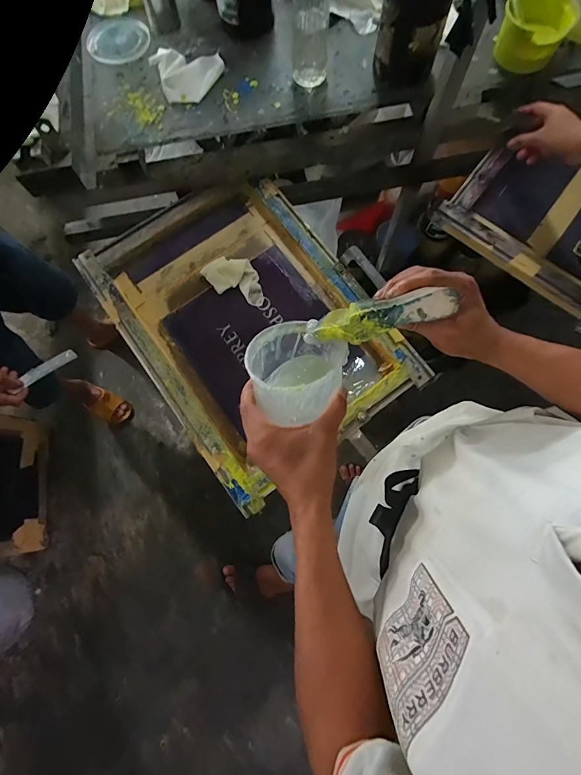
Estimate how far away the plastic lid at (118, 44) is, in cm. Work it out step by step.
Edges: (85, 41), (150, 41)
Real size ~ 12.4 cm
Size in pixels = 150 - 85 = 65 px
Focal length ~ 370 px
Distance = focal length * real size / size in pixels = 370 * 12.4 / 65 = 70.6 cm
